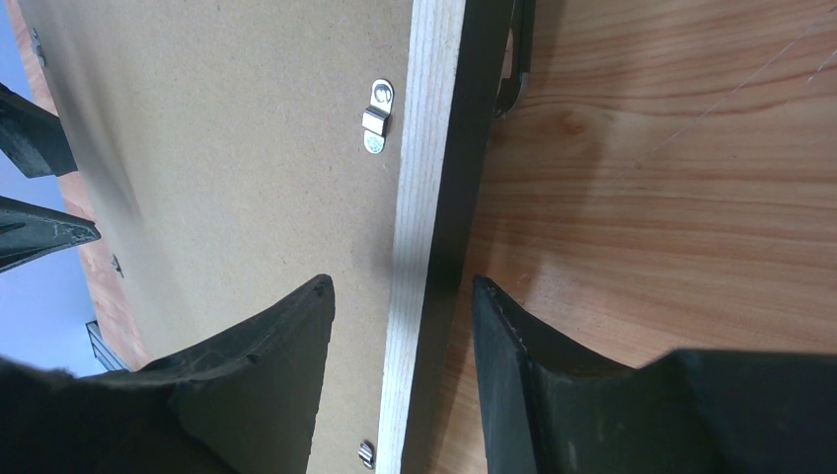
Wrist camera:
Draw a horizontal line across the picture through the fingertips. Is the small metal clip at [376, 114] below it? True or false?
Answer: false
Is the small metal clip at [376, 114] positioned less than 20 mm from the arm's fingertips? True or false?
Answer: false
